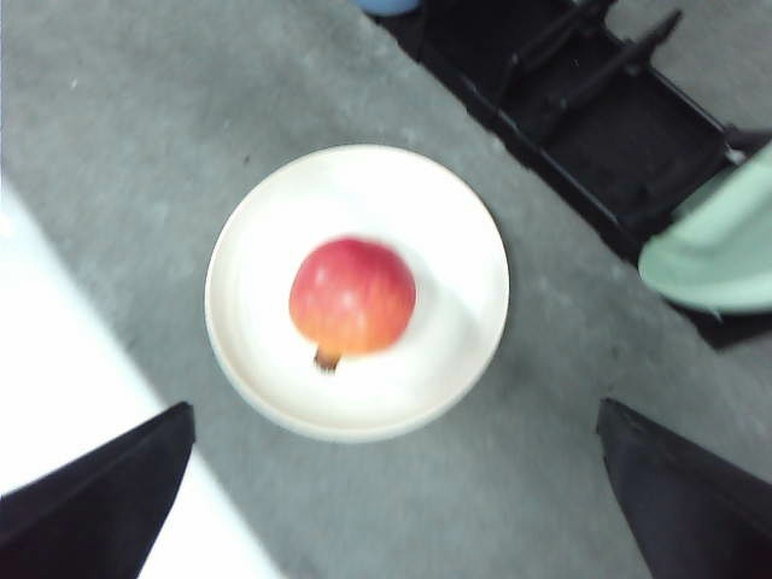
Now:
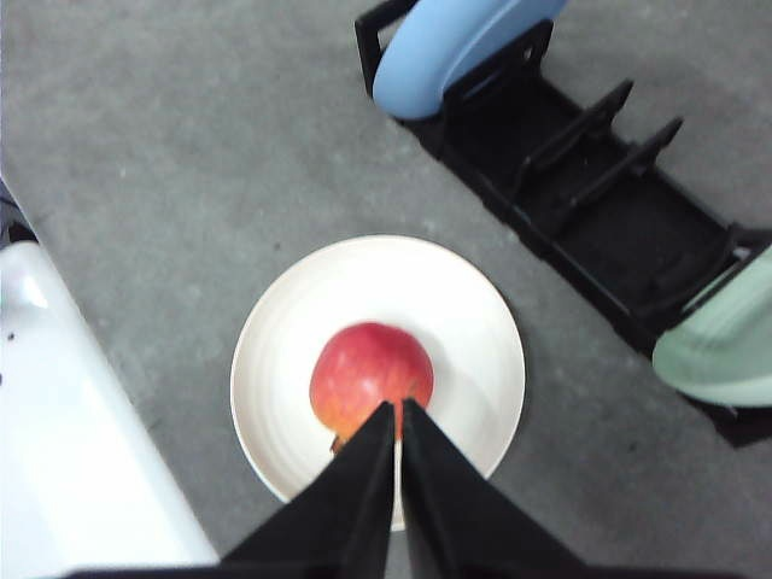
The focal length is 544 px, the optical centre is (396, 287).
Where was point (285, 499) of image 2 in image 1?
[269, 409]
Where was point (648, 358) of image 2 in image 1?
[634, 266]
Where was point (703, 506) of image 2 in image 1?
[683, 407]
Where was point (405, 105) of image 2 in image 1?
[381, 1]
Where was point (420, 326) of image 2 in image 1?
[401, 239]
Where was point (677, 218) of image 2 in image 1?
[667, 121]
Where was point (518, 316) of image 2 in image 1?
[502, 228]
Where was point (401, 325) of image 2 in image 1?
[381, 239]
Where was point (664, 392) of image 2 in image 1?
[648, 299]
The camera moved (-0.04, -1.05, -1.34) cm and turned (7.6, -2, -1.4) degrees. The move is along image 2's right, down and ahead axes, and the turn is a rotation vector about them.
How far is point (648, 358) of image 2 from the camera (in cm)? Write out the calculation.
In image 1: (634, 266)
Lens distortion: small
Corrected for the turn = (634, 266) rotated by (-7.6, 2, 1.4) degrees = (658, 345)
Disparity in y = 345 - 358 = -13 px
Pixels from centre = 345 - 287 = 58 px
Depth = (focal length * move down - pixels from centre * move ahead) / disparity = (544 * (-1.05) - 58 * (-1.34)) / (-13) = (-571.2 - (-77.72)) / (-13) = -493.48 / (-13) = 38.0 cm
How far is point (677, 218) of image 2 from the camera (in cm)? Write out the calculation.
In image 1: (667, 121)
Lens distortion: small
Corrected for the turn = (667, 121) rotated by (-7.6, 2, 1.4) degrees = (686, 202)
Disparity in y = 202 - 218 = -16 px
Pixels from centre = 202 - 287 = -85 px
Depth = (focal length * move down - pixels from centre * move ahead) / disparity = (544 * (-1.05) - (-85) * (-1.34)) / (-16) = (-571.2 - 113.9) / (-16) = -685.1 / (-16) = 42.8 cm
